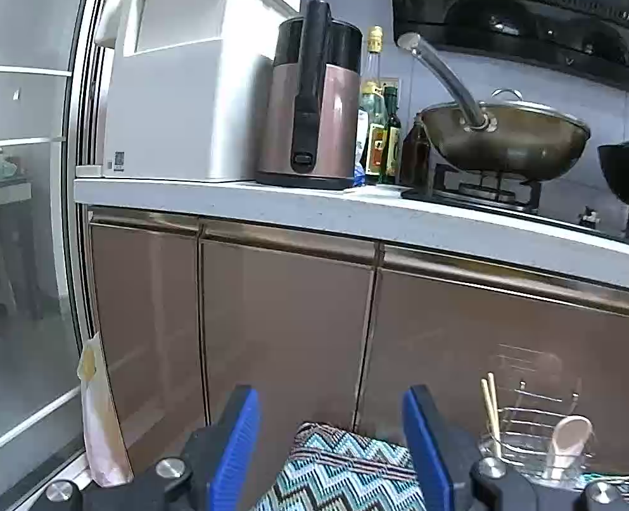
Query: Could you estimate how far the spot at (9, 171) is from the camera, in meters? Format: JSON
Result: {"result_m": 0.643}
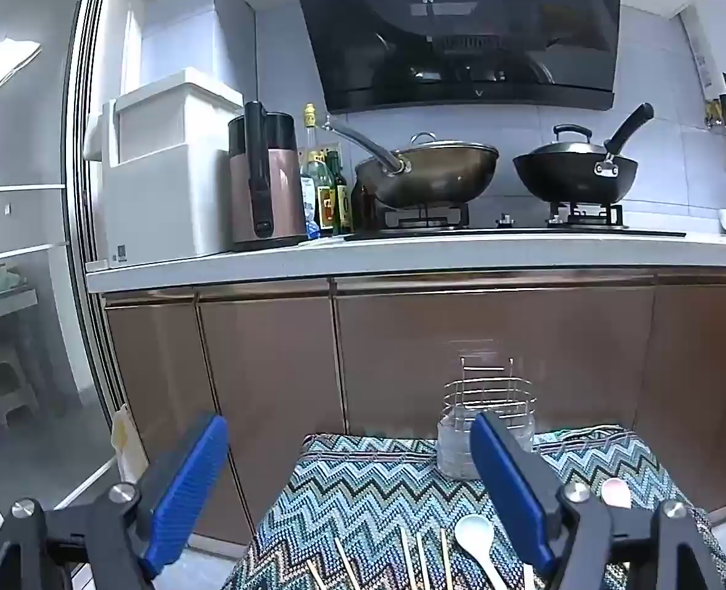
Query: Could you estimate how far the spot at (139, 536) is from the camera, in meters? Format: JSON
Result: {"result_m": 0.059}
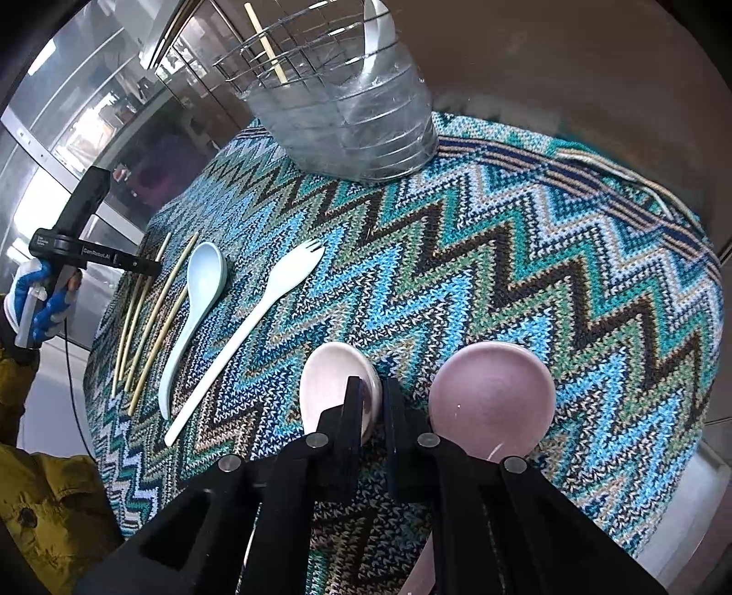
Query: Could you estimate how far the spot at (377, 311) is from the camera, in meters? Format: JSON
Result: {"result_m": 0.145}
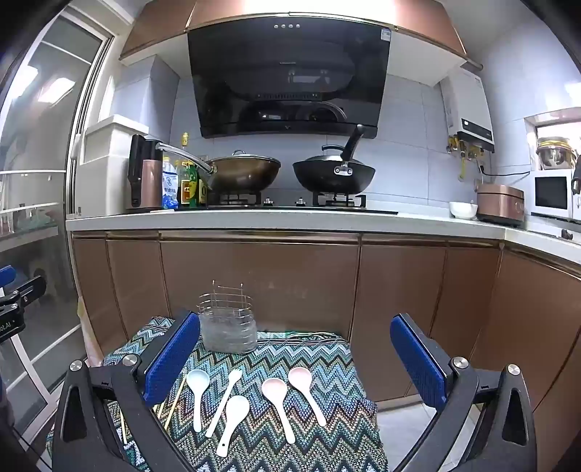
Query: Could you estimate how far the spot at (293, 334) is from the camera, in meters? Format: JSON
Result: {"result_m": 0.601}
